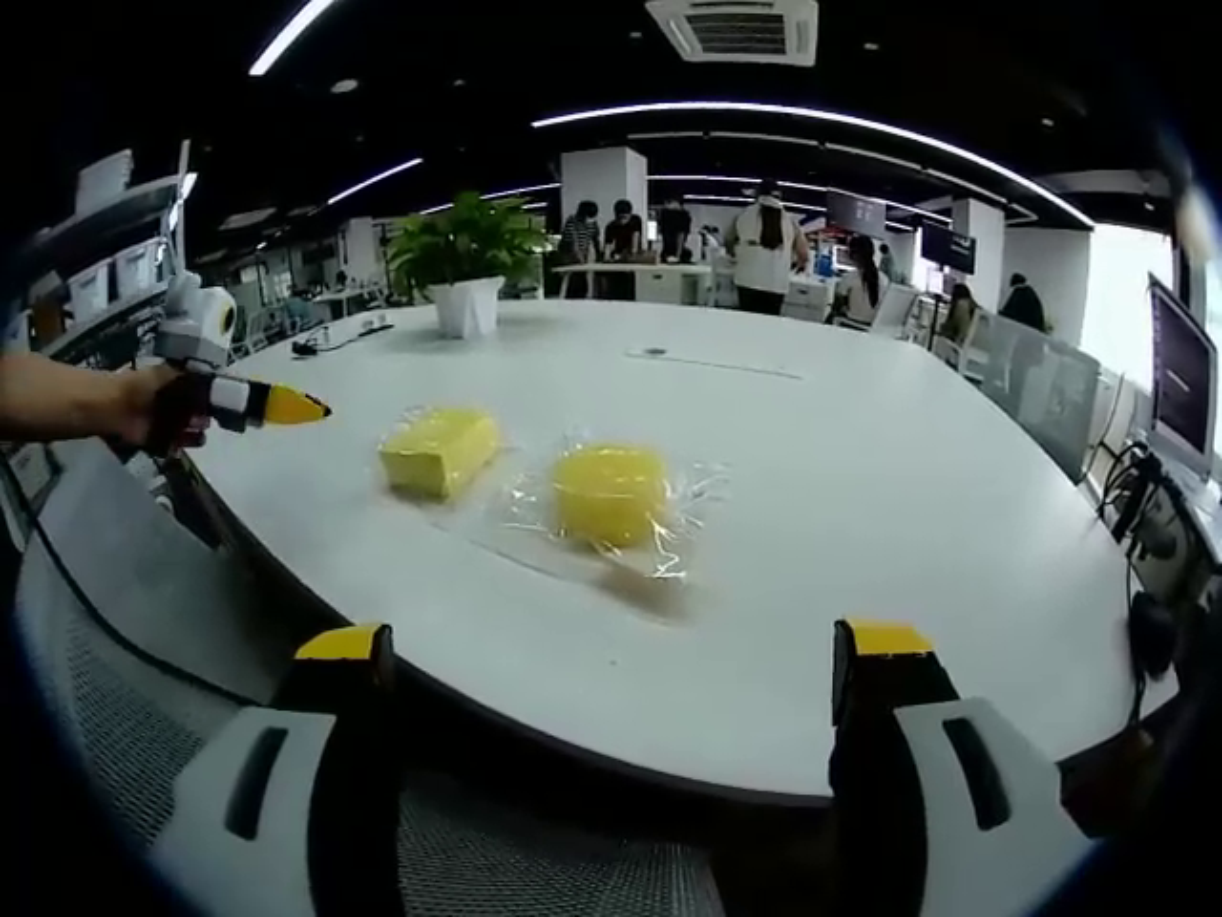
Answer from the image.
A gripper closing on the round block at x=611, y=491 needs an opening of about 7.1 cm.
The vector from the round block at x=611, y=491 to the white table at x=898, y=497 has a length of 25.8 cm.
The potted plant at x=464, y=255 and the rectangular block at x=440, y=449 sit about 60.7 cm from each other.
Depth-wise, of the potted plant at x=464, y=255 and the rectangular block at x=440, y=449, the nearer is the rectangular block.
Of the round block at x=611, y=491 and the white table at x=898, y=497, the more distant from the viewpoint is the white table.
